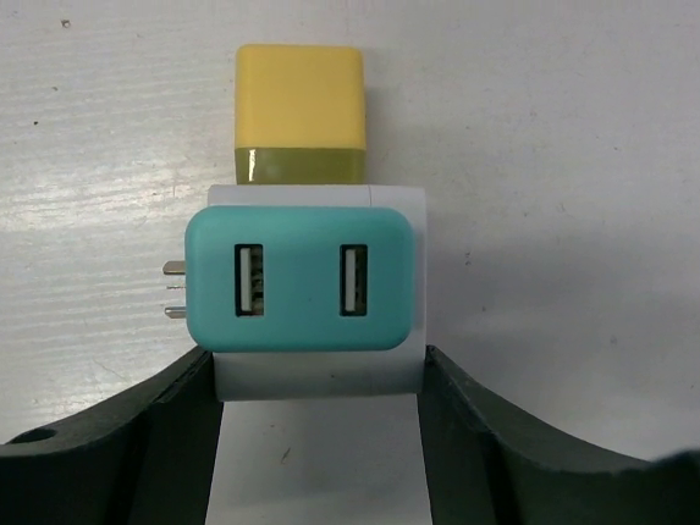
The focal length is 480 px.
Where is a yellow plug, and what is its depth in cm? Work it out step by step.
Location: (299, 110)
Opposite edges: (235, 114), (365, 114)
Span in pixels = 365 − 235 = 130 px
Real span ≈ 4.2 cm
Distance from the camera = focal length × real span ÷ span in pixels = 480 × 4.2 ÷ 130 = 15.5 cm
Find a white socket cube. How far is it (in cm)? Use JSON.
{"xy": [292, 195], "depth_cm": 13.0}
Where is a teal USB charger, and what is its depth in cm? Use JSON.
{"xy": [298, 278], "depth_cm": 12.0}
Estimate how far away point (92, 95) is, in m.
0.172
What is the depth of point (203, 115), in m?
0.177
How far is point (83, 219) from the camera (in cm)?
17.6
